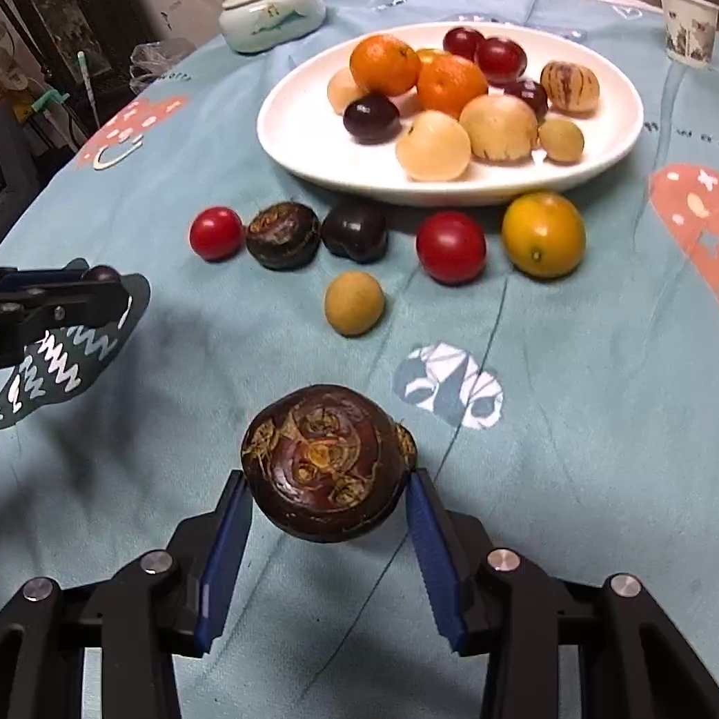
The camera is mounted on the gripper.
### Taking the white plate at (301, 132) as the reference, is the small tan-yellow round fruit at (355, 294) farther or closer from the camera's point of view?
closer

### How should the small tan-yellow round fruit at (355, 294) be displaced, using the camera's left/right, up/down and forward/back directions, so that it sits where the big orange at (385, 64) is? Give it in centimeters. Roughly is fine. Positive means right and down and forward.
+2, -16, +4

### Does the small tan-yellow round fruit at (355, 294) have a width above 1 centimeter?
yes

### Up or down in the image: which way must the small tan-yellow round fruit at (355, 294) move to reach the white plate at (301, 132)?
up

